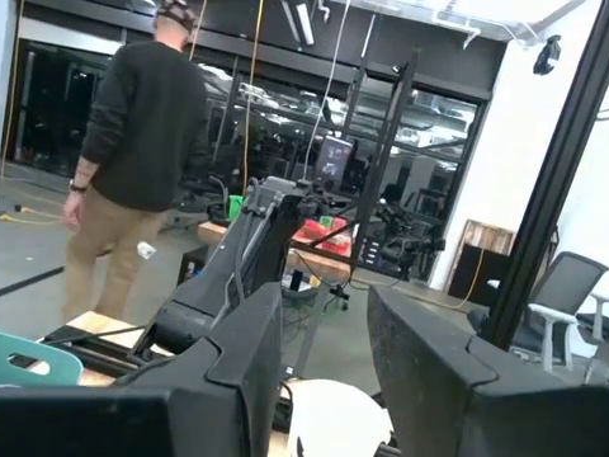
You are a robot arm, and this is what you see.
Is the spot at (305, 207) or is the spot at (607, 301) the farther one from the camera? spot at (607, 301)
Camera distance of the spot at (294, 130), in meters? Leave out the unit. 4.78
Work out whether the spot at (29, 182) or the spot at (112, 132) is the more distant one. spot at (29, 182)
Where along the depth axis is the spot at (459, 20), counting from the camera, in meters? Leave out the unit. 4.30
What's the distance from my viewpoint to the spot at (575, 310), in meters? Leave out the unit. 2.57
